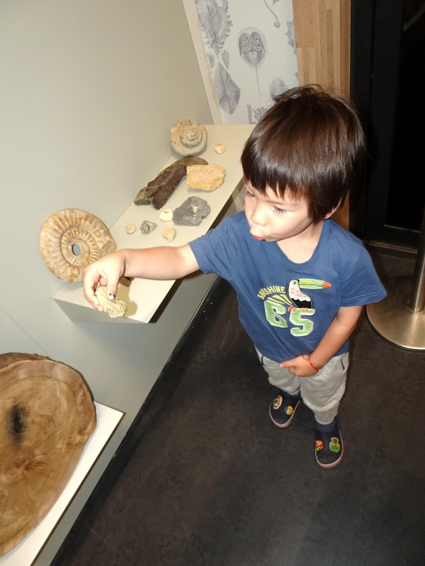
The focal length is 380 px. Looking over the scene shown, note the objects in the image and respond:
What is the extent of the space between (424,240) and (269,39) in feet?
3.10

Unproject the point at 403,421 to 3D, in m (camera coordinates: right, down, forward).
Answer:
(0.71, 0.52, 1.43)

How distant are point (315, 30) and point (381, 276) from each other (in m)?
1.11

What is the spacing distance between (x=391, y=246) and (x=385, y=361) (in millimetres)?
649

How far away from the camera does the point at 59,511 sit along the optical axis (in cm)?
104

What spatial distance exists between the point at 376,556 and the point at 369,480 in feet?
0.72

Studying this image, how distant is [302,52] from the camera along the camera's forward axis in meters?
1.34

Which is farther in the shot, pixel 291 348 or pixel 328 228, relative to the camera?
pixel 291 348

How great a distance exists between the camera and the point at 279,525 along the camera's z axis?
1325 millimetres

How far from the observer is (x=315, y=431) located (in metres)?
1.47

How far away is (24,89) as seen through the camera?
3.10 feet

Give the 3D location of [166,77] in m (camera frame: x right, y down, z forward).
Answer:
(-0.17, -0.76, 1.43)

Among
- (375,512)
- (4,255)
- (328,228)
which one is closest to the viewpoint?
(328,228)

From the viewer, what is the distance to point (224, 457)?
1.50m

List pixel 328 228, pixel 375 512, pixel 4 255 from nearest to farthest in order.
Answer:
pixel 328 228
pixel 4 255
pixel 375 512

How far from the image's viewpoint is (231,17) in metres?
1.44

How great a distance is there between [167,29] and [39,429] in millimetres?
1391

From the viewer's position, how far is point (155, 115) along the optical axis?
140 cm

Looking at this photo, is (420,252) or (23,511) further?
(420,252)

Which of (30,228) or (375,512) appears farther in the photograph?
(375,512)

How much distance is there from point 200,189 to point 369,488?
3.94 ft

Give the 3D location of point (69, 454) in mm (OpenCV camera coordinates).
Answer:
(-414, 498, 1112)

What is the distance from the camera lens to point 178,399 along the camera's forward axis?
5.55 feet
